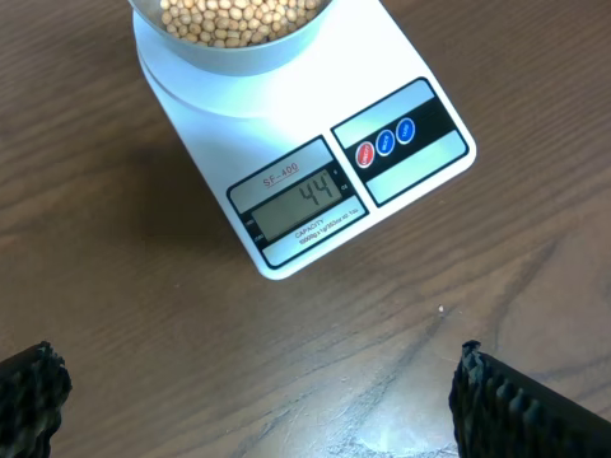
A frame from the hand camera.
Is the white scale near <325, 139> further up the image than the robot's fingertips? yes
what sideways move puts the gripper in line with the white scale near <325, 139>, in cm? 3.8cm to the right
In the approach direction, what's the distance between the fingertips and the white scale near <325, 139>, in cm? 17.4cm
